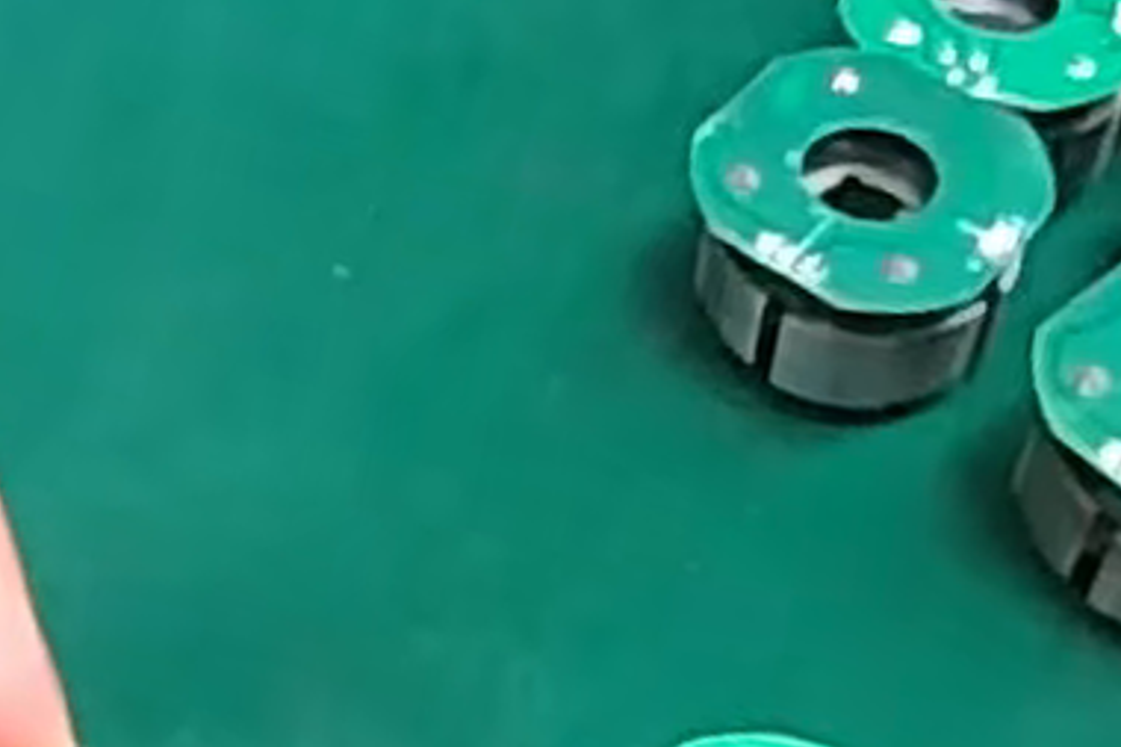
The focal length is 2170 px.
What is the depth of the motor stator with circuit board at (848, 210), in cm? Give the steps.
Edge pixels: (864, 50), (864, 418)
Actual size ≈ 3.5 cm
Size in the image = 418 - 50 = 368 px
Distance = focal length * actual size / size in the image = 2170 * 3.5 / 368 = 20.6 cm
